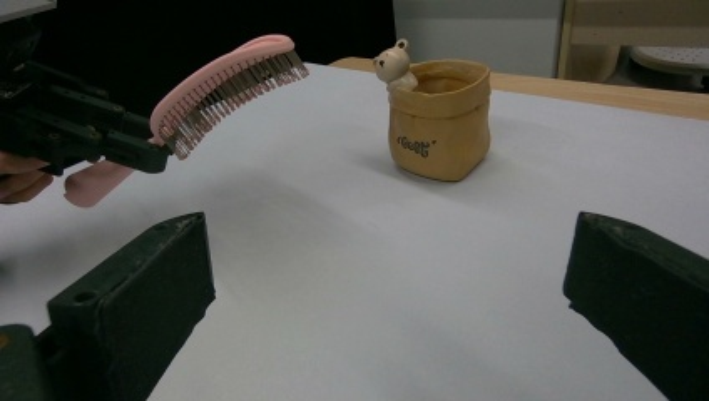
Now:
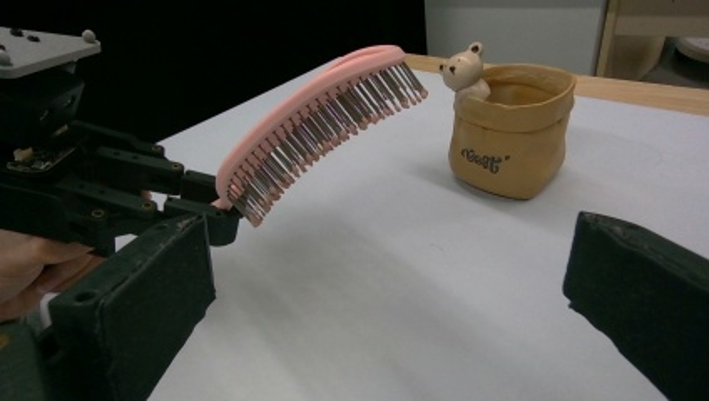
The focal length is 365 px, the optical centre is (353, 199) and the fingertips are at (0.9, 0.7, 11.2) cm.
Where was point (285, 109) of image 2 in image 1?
[201, 74]
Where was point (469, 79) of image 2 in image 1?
[396, 71]
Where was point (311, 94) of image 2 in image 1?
[220, 66]
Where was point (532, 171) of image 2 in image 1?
[457, 154]
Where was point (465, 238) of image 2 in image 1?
[398, 216]
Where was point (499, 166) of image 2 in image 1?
[428, 150]
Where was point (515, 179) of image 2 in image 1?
[443, 162]
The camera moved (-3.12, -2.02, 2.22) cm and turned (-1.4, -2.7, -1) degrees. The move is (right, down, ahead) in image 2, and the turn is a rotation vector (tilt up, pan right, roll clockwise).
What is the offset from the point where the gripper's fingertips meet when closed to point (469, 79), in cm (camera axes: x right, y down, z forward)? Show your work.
Match in image 1: (396, 71)
Lens distortion: small
Corrected for the turn = (396, 71) rotated by (1.4, 2.7, 1) degrees = (416, 61)
Disparity in x = 416 - 469 = -53 px
Pixels from centre = 416 - 353 = 63 px
Depth = (focal length * move right - pixels from centre * move ahead) / disparity = (365 * (-3.12) - 63 * 2.22) / (-53) = (-1138.8 - 139.86) / (-53) = -1278.66 / (-53) = 24.1 cm
Right of the camera = (x - centre x) * depth / focal length = (469 - 353) * 24.1 / 365 = 7.7 cm
Down from the camera = (y - centre y) * depth / focal length = (79 - 199) * 24.1 / 365 = -7.9 cm
Offset = (right, down, depth) - fingertips = (7.7, -7.9, 24.1) - (0.9, 0.7, 11.2) = (6.8, -8.6, 12.9) cm
Would the fingertips close on that exact spot? no
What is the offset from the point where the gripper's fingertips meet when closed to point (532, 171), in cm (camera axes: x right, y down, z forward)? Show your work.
Match in image 1: (457, 154)
Lens distortion: small
Corrected for the turn = (457, 154) rotated by (1.4, 2.7, 1) degrees = (477, 146)
Disparity in x = 477 - 532 = -55 px
Pixels from centre = 477 - 353 = 124 px
Depth = (focal length * move right - pixels from centre * move ahead) / disparity = (365 * (-3.12) - 124 * 2.22) / (-55) = (-1138.8 - 275.28) / (-55) = -1414.08 / (-55) = 25.7 cm
Right of the camera = (x - centre x) * depth / focal length = (532 - 353) * 25.7 / 365 = 12.6 cm
Down from the camera = (y - centre y) * depth / focal length = (171 - 199) * 25.7 / 365 = -2.0 cm
Offset = (right, down, depth) - fingertips = (12.6, -2.0, 25.7) - (0.9, 0.7, 11.2) = (11.7, -2.7, 14.5) cm
Would the fingertips close on that exact spot? no
